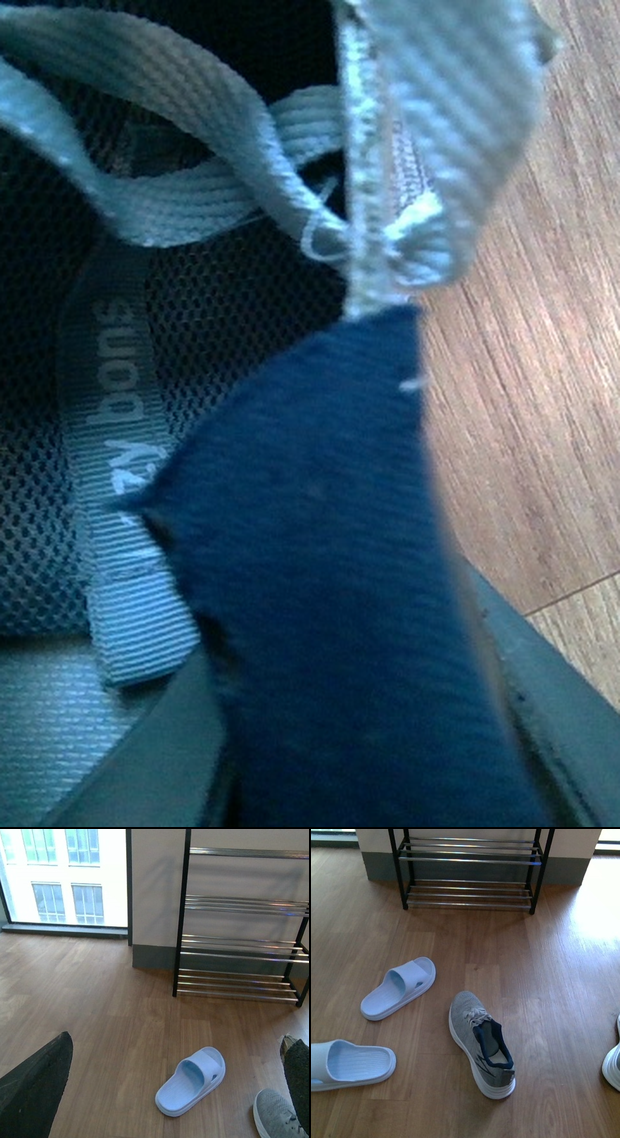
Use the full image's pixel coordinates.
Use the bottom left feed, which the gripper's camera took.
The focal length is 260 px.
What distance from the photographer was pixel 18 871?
1.60 metres

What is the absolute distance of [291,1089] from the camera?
91mm

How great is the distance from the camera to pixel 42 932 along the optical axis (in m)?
1.52

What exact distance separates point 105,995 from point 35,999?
0.880 ft

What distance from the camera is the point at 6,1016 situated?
88.9 centimetres

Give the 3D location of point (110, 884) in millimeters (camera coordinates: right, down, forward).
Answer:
(-278, -622, 1616)

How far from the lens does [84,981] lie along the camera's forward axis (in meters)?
1.09

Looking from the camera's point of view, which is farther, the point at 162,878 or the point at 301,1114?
the point at 162,878

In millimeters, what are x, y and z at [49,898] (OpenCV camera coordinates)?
(-692, -560, 1687)

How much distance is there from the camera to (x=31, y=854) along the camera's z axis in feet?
5.09

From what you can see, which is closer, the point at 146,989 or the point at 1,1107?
the point at 1,1107

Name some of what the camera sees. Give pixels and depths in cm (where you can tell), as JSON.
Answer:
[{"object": "pale wall", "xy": [152, 893], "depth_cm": 101.0}, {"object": "tall window", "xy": [55, 874]}]

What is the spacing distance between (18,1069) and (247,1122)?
25.50 inches

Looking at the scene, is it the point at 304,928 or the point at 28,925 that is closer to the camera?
the point at 304,928

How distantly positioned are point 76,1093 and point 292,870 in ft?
3.27

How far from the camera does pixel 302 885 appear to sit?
0.93 meters

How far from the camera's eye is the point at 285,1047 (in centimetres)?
9.6

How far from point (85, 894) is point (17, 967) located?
0.71 metres
